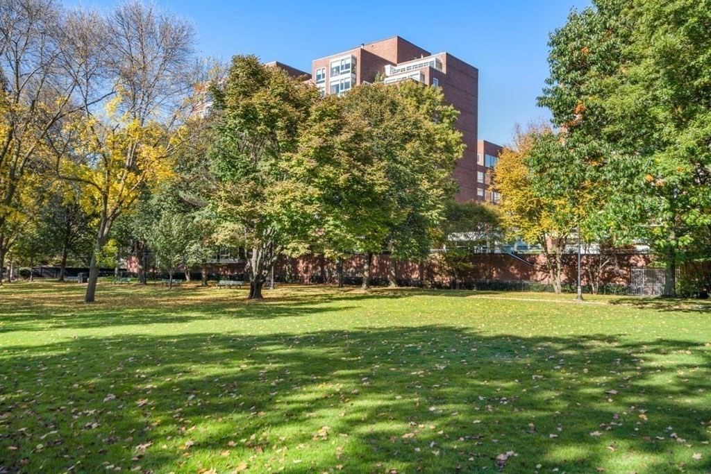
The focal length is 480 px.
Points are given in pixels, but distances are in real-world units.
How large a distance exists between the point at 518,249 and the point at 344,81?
100 ft

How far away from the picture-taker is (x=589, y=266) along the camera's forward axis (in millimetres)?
36062

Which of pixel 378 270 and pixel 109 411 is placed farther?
pixel 378 270

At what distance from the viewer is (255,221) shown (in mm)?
23797

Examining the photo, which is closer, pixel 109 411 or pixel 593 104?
pixel 109 411

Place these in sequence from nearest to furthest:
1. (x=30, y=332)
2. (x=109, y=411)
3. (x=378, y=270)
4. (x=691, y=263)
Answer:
1. (x=109, y=411)
2. (x=30, y=332)
3. (x=691, y=263)
4. (x=378, y=270)

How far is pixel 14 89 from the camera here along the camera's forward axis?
69.1ft

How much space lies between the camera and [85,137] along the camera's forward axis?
71.8 feet

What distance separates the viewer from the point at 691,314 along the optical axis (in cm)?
1812

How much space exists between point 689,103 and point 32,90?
28.0 metres

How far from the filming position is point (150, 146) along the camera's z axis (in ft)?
74.6

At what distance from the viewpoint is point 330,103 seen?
2397 centimetres

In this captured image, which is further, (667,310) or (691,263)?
(691,263)

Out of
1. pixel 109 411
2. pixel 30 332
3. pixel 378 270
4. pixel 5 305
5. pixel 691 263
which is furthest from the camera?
pixel 378 270

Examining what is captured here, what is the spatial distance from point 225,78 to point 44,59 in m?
8.66

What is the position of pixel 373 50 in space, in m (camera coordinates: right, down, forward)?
(2.51, -25.47, 65.69)

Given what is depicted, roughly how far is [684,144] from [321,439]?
1639 cm

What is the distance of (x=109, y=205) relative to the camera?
82.8 feet

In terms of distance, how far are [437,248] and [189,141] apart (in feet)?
74.2

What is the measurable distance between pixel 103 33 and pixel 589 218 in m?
22.9

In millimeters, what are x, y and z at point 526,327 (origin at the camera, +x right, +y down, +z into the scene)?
(5058, 2688, 14234)

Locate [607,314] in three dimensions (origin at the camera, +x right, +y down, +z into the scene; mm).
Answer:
(9751, 2977, 18609)

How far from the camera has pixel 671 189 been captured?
55.2 feet
